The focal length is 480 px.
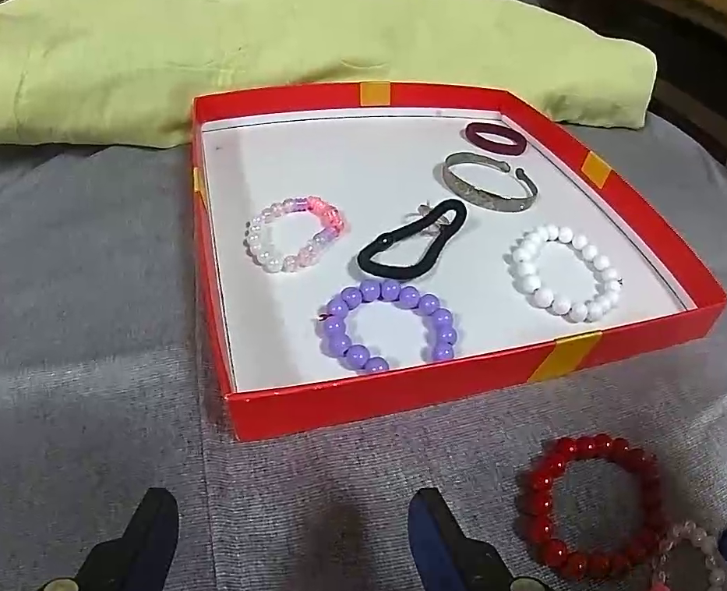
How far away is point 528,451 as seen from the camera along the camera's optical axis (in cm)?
16.8

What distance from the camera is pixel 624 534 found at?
143 mm

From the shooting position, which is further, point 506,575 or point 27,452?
point 27,452

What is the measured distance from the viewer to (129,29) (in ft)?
0.95

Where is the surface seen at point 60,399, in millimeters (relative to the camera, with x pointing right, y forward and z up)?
(-123, 164, -39)

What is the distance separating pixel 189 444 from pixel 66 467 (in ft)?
0.16

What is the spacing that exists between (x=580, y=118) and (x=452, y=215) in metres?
0.29

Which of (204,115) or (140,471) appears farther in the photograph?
(204,115)

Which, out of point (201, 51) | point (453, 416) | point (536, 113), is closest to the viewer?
point (453, 416)

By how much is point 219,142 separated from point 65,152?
0.13 meters

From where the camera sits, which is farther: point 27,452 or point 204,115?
point 204,115

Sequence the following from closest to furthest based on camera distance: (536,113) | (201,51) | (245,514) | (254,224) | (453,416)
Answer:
(245,514), (453,416), (254,224), (201,51), (536,113)

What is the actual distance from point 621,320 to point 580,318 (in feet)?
0.10

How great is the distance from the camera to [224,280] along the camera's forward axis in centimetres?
21.7

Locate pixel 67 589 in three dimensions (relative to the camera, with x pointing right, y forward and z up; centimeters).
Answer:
(-5.1, 6.0, -5.0)

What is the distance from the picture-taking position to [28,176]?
0.939 feet

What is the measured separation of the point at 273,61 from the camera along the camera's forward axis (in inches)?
13.09

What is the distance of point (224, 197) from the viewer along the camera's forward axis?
26.7 cm

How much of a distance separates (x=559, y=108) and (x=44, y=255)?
454 mm

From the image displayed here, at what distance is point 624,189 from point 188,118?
0.31m

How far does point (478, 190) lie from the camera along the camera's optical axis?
0.27 m

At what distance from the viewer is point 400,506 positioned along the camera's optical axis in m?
0.15

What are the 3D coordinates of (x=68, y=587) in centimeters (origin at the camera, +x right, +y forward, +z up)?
(-5.1, 6.0, -5.0)
